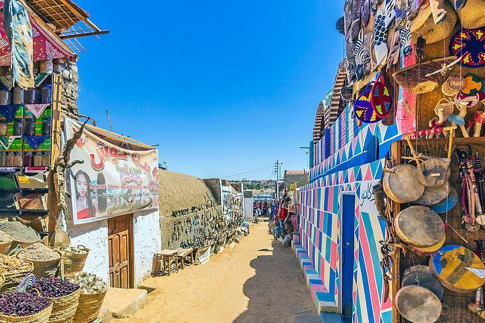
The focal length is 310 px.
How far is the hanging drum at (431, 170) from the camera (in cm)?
255.9
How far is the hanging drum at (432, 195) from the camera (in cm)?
262.1
